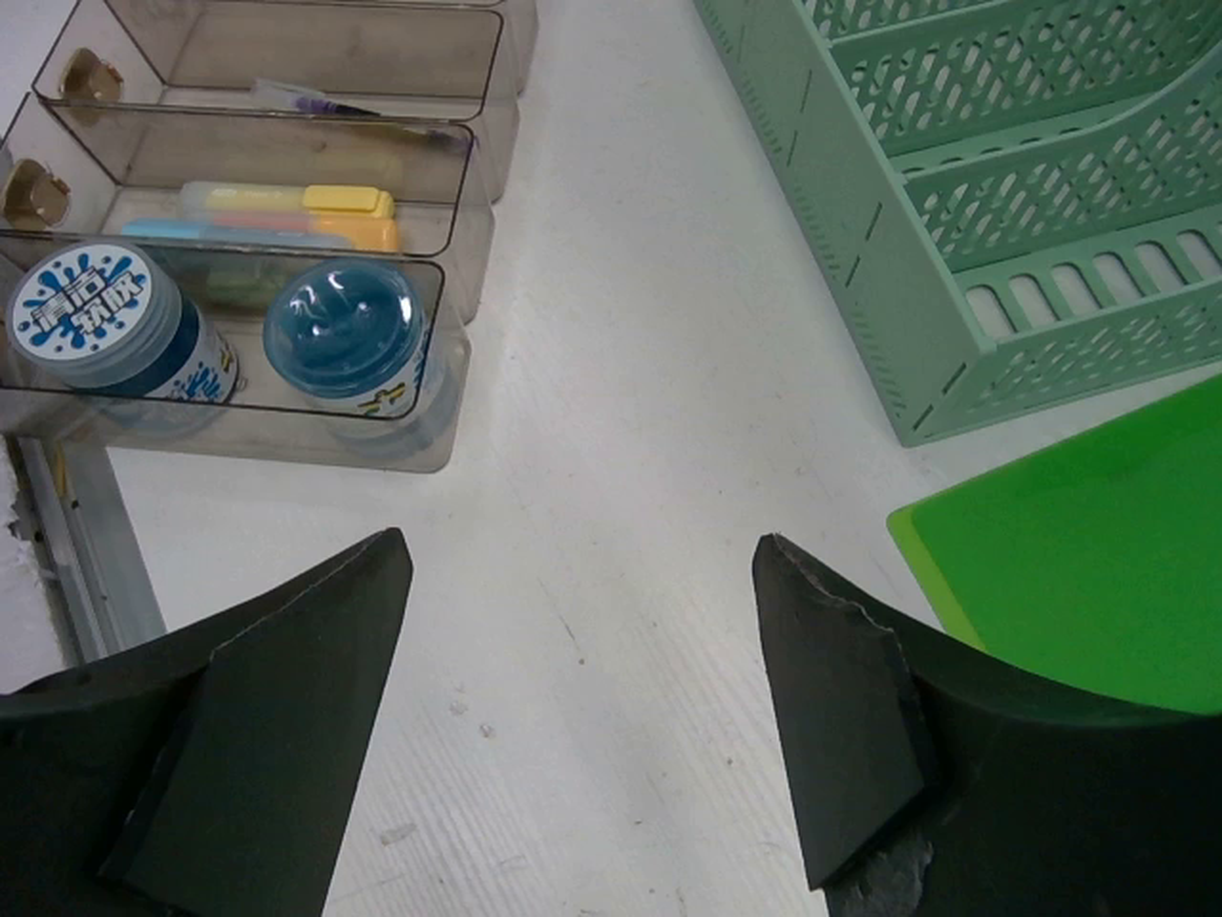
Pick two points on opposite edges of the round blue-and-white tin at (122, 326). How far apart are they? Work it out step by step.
True size ≈ 6.5 cm
Edges: (118, 396), (128, 246)
Size in the image = √((128 - 118)² + (396 - 246)²) = 150 px
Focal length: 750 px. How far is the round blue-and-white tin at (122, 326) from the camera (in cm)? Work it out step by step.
Depth = focal length · true size / size in the image = 750 · 6.5 / 150 = 32.5 cm
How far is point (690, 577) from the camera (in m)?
0.33
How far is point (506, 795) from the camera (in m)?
0.30
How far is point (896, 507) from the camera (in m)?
0.34
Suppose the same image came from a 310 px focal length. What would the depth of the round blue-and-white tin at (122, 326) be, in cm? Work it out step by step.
Depth = focal length · true size / size in the image = 310 · 6.5 / 150 = 13.4 cm
